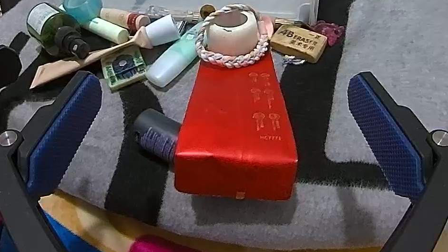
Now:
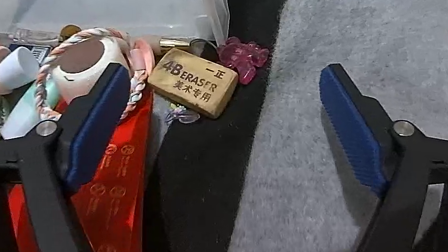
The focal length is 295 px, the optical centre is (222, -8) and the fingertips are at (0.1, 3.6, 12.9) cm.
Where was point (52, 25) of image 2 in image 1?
[183, 5]
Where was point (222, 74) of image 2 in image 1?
[319, 37]
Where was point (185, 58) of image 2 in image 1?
[294, 28]
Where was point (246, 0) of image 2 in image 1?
[325, 2]
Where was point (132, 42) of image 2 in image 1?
[260, 16]
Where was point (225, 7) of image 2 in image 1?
[317, 2]
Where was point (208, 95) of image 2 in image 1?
[312, 47]
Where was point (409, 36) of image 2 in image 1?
[424, 27]
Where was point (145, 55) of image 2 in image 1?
[267, 25]
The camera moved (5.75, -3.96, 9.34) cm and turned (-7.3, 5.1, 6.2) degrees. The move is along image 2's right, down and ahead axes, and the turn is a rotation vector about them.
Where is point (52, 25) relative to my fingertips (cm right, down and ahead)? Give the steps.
Match in image 1: (183, 5)
Lens distortion: too large to triangulate
Estimated depth ≈ 17.4 cm
Right of the camera ≈ -11.4 cm
Down from the camera ≈ 2.2 cm
From the fingertips = (right, down, depth) - fingertips = (-11.4, 2.2, 17.4) - (0.1, 3.6, 12.9) = (-11.5, -1.4, 4.5) cm
Between the fingers? no
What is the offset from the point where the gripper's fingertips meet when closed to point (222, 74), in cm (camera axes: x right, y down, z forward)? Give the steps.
Match in image 1: (319, 37)
Lens distortion: small
Without the rotation = (319, 37) rotated by (7.3, -5.1, -6.2) degrees = (292, -10)
Parallax in y = -10 - 74 = -84 px
Pixels from centre = -10 - (-8) = -2 px
Depth = (focal length * move down - pixels from centre * move ahead) / parallax = (295 * (-3.96) - (-2) * 9.34) / (-84) = (-1168.2 - (-18.68)) / (-84) = -1149.52 / (-84) = 13.7 cm
Right of the camera = (x - centre x) * depth / focal length = (222 - 222) * 13.7 / 295 = 0.0 cm
Down from the camera = (y - centre y) * depth / focal length = (74 - (-8)) * 13.7 / 295 = 3.8 cm
From the fingertips = (right, down, depth) - fingertips = (0.0, 3.8, 13.7) - (0.1, 3.6, 12.9) = (-0.1, 0.2, 0.8) cm
Between the fingers? maybe
